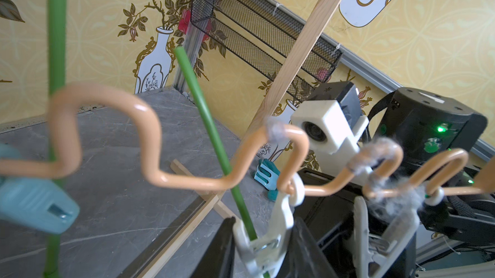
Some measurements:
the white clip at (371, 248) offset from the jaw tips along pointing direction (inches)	0.4
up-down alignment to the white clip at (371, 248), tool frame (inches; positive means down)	1.4
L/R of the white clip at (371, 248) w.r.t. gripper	right
